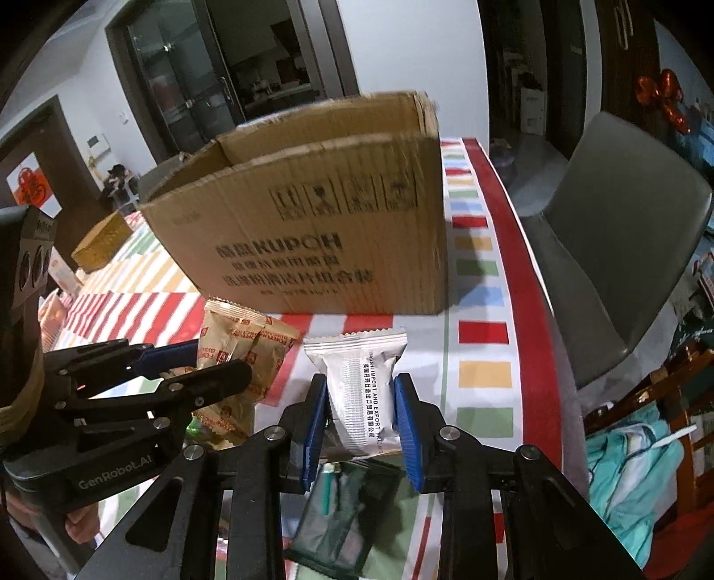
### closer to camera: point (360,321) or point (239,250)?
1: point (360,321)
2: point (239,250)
2

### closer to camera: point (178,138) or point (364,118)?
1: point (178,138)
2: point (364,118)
2

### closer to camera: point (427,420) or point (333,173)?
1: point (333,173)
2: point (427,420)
2

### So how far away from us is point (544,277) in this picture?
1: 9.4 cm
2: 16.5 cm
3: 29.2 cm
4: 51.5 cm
4

